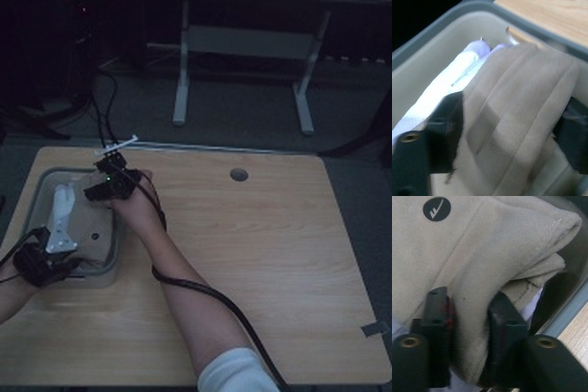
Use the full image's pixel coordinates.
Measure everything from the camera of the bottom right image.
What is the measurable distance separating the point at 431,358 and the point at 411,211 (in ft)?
0.260

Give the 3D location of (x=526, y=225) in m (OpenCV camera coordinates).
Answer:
(0.014, -0.027, 0.094)

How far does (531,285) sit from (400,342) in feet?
0.200

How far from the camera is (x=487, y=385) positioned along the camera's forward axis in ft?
0.282

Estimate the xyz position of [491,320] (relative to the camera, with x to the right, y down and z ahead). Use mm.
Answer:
(0, 10, 84)

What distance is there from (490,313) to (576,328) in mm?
113

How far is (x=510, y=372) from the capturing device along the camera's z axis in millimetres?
81

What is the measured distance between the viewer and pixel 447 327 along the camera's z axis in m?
0.075

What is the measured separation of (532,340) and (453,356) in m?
0.031

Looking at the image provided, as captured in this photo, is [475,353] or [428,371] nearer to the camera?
[428,371]

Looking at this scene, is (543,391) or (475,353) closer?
(543,391)

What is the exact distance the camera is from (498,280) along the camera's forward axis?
8.9cm

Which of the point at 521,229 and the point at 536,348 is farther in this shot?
the point at 521,229

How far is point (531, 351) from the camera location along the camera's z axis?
72mm

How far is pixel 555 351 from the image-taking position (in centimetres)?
7.2

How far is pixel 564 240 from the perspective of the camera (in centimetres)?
9.7

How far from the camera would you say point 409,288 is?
0.102m
